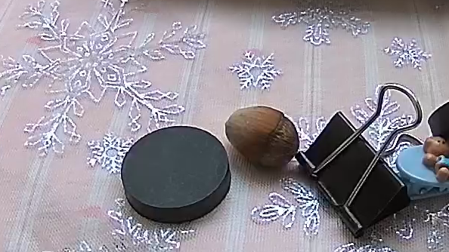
| the black cap near (175, 173) aperture needed (centimeters) | 3.3 |
| range to the black cap near (175, 173) (centimeters) | 17.0 |
| the black binder clip near (352, 176) observed depth (centimeters) | 16.7 |
| 3D dist the black cap near (175, 173) to the black binder clip near (352, 176) (centimeters) | 5.3 |
